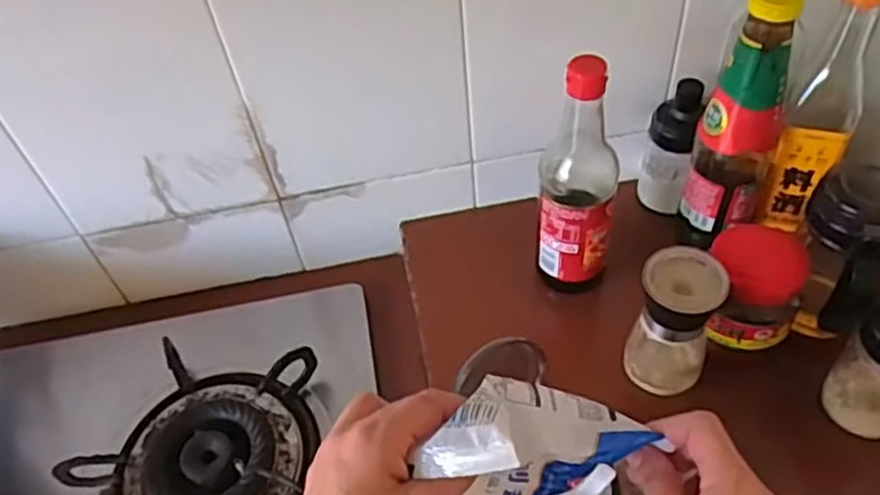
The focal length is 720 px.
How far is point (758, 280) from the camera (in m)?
0.563
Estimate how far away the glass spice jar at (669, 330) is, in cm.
58.8
